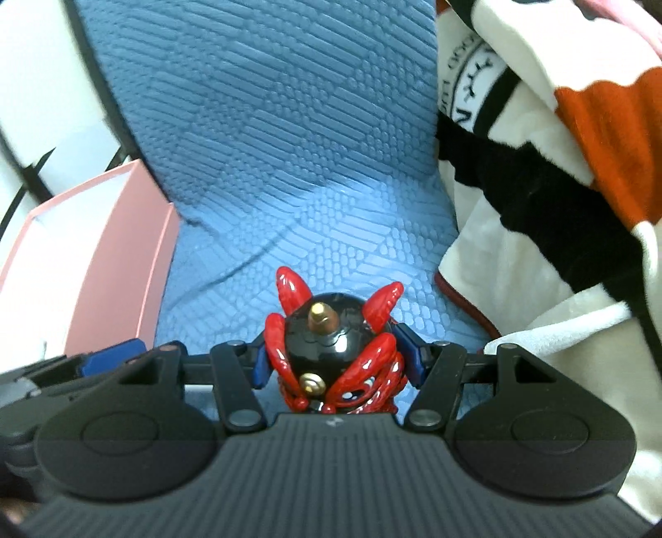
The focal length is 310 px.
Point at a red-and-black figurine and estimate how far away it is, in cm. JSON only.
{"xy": [334, 355], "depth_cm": 10.0}
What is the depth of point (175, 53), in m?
0.235
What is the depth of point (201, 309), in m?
0.312
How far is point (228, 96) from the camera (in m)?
0.285
